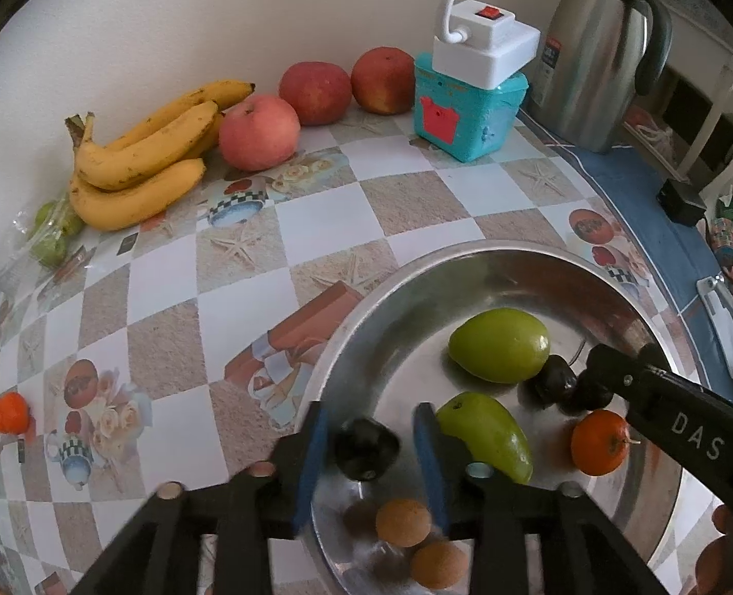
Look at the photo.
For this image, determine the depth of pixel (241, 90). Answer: 0.238m
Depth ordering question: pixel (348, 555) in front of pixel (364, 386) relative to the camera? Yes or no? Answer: Yes
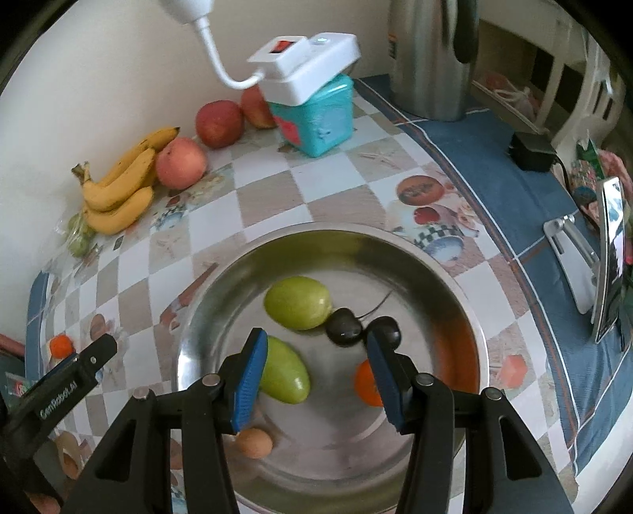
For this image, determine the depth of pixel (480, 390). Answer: 0.118m
